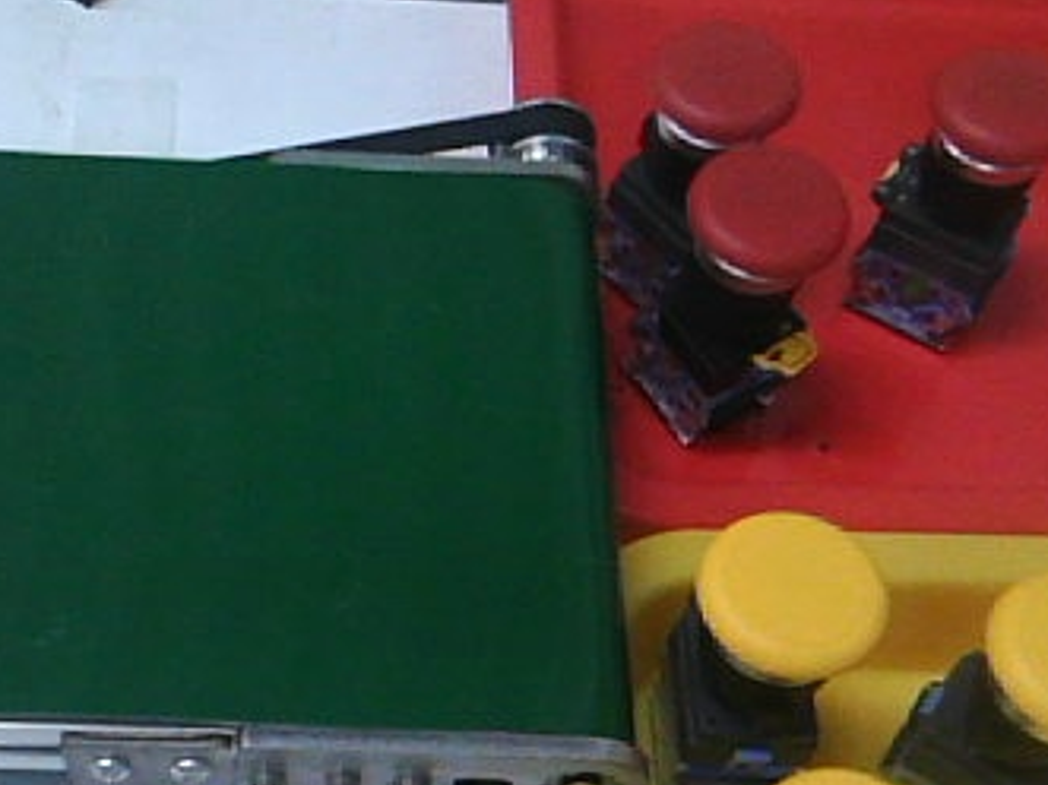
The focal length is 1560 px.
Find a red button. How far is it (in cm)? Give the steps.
Position in the image: (726, 80)
Edge pixels: (656, 85), (799, 85)
Apparent span = 799 - 656 = 143 px
True span ≈ 3.5 cm
Depth = focal length × true span / apparent span = 1560 × 3.5 / 143 = 38.2 cm
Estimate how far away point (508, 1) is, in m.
0.467
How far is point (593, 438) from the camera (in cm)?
33.9
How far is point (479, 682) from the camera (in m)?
0.306
